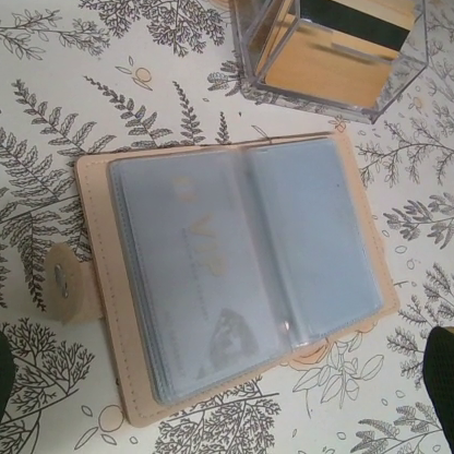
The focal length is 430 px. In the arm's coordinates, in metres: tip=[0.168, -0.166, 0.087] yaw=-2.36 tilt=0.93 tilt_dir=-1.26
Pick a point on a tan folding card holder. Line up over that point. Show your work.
Tan folding card holder: at (143, 410)
Going straight down, the gripper lands at: (110, 349)
Gap right in the picture ≈ 0.014 m
Gap up in the picture ≈ -0.022 m
Picture right, in the arm's axes = (cos(yaw), sin(yaw)) = (cos(-2.36), sin(-2.36)) = (-0.710, -0.704)
Picture up, in the arm's axes = (-sin(yaw), cos(yaw)) = (0.704, -0.710)
Move = gap right * picture right + gap up * picture up = 0.014 * (-0.710, -0.704) + (-0.022) * (0.704, -0.710) = (-0.025, 0.006) m
Goal = tip + move = (0.168, -0.166) + (-0.025, 0.006) = (0.143, -0.160) m
Distance to move = sqrt((-0.025)^2 + 0.006^2) = 0.026 m
Lined up before moving (within 0.02 m)? 0.026 >= 0.02, so no
